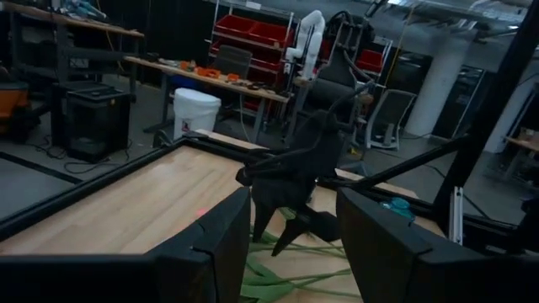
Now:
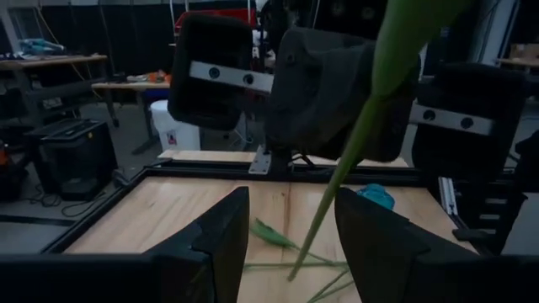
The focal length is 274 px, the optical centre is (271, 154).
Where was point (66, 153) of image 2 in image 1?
[85, 112]
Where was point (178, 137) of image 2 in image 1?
[192, 127]
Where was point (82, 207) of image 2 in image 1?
[84, 167]
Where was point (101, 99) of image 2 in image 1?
[124, 73]
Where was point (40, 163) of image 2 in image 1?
[57, 115]
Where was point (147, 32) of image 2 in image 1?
[188, 23]
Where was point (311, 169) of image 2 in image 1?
[333, 178]
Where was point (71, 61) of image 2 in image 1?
[110, 30]
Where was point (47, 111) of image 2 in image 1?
[73, 69]
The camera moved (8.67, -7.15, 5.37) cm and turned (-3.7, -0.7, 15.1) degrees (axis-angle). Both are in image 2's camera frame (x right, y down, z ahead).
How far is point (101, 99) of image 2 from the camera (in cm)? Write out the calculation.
Same point in image 1: (124, 73)
Lens distortion: small
Without the rotation = (124, 73) rotated by (3.7, 0.7, -15.1) degrees = (107, 96)
Parallax in x = 107 - 101 = 6 px, too small to triangulate
Depth by eye ~ 377.8 cm
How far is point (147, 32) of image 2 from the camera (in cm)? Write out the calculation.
Same point in image 1: (188, 23)
Lens distortion: small
Without the rotation = (188, 23) rotated by (3.7, 0.7, -15.1) degrees = (155, 28)
Parallax in x = 155 - 147 = 8 px, too small to triangulate
Depth by eye ~ 404.1 cm
